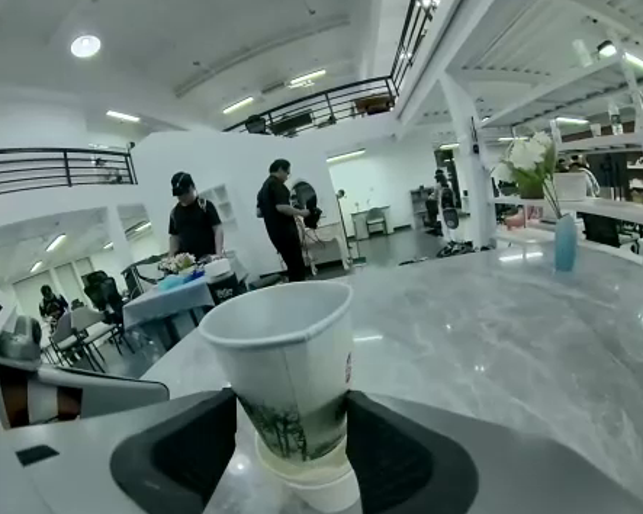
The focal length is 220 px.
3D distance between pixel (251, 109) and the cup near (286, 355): 8.8 m
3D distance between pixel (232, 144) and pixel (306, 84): 5.1 m
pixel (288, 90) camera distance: 6.7 m
